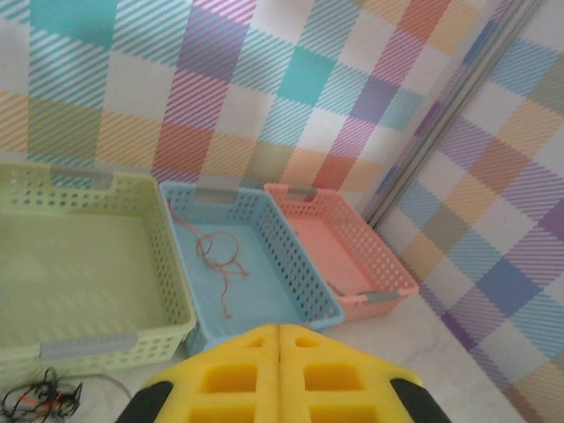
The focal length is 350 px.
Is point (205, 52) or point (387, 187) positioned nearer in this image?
point (205, 52)

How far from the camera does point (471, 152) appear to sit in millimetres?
759

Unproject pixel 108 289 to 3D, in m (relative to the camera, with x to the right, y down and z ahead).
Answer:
(-0.223, 0.102, 0.456)

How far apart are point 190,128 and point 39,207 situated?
25.5 cm

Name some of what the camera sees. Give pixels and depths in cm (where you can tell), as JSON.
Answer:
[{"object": "reddish cable", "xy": [220, 251]}, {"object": "green basket", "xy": [132, 339], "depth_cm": 33.3}, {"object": "blue basket", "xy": [291, 264], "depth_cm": 58.1}]

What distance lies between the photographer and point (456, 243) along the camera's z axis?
77.4 cm

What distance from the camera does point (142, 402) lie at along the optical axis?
0.058 metres

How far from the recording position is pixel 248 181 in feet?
2.296

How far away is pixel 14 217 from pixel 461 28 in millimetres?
840

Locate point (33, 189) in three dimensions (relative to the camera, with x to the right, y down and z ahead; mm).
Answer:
(-343, -33, 484)

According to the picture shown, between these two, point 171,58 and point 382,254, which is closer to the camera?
point 171,58

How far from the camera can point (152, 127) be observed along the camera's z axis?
0.545m

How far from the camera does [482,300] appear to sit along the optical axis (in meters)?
0.720

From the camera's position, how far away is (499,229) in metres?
0.703

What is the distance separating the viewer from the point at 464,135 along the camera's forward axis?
0.772 meters

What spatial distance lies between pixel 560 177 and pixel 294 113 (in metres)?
0.498

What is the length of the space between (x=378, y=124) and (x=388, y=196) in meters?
0.229

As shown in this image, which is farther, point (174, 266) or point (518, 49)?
point (518, 49)
